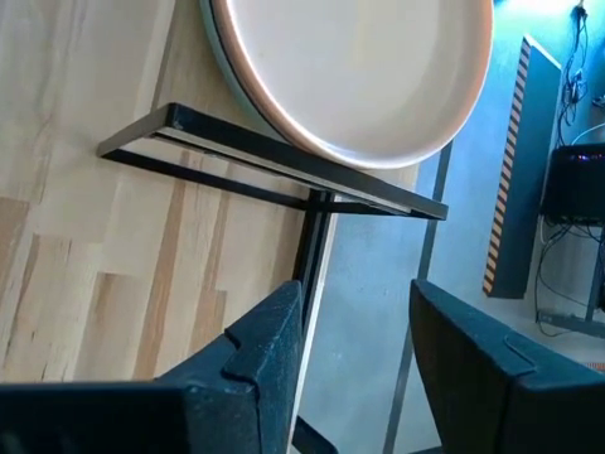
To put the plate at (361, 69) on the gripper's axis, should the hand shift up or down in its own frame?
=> up
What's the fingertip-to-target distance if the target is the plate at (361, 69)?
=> 175 millimetres
